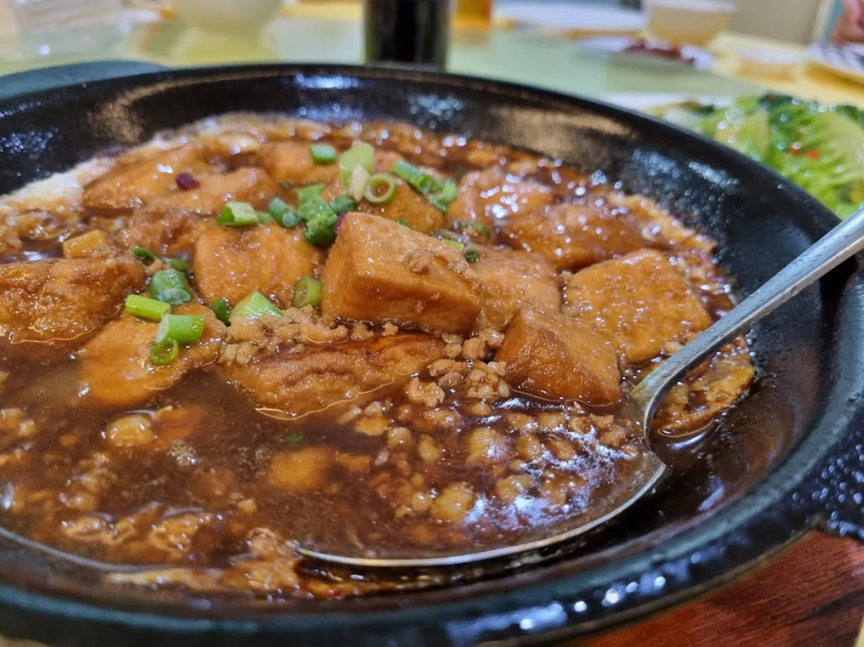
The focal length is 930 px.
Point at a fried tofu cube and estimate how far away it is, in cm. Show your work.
Position in the image: (334, 371)
Edges: (229, 379), (441, 353)
Apparent size = √((441 - 229)² + (379 - 353)²) = 214 px
True size ≈ 5.2 cm
Distance from the camera = focal length × true size / apparent size = 930 × 5.2 / 214 = 22.6 cm
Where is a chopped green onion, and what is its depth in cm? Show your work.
Position in the image: (254, 308)
Edges: (230, 311), (281, 310)
Apparent size = √((281 - 230)² + (311 - 310)²) = 51 px
True size ≈ 1.3 cm
Distance from the camera = focal length × true size / apparent size = 930 × 1.3 / 51 = 23.7 cm
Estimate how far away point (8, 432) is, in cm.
21.2
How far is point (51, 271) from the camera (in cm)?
23.6
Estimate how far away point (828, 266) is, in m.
0.223
